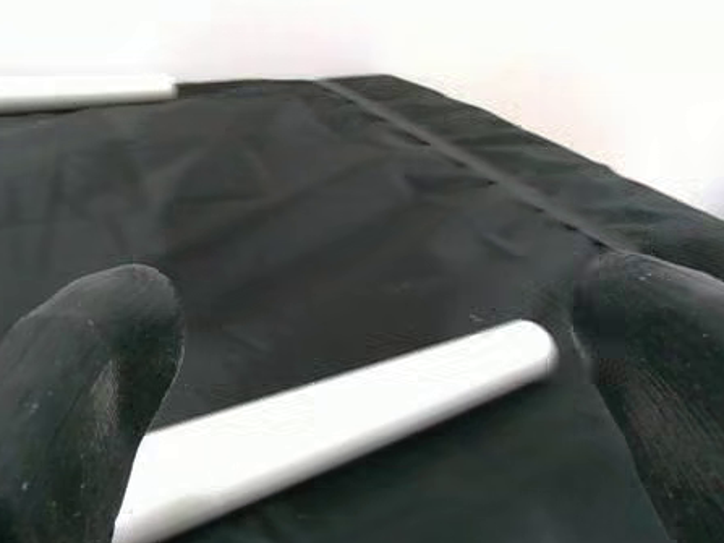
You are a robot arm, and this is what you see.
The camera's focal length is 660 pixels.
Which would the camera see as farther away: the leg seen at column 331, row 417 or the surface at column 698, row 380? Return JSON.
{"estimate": "leg seen at column 331, row 417"}

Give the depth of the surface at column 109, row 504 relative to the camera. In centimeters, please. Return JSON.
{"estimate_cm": 7.4}

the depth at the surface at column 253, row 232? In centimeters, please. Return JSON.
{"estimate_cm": 41.2}

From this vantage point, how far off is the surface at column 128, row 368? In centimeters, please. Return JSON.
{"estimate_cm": 7.7}

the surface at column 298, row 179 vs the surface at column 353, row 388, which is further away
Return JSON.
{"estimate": "surface at column 298, row 179"}

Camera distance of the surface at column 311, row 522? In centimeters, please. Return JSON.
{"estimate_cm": 22.7}

